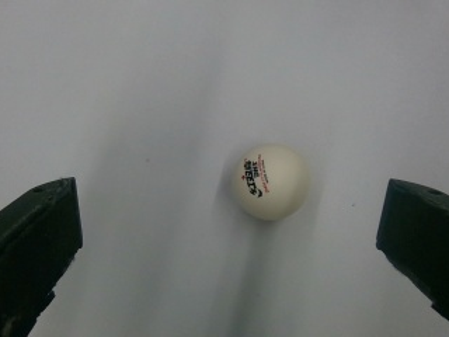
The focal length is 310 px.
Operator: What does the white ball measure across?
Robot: 0.037m.
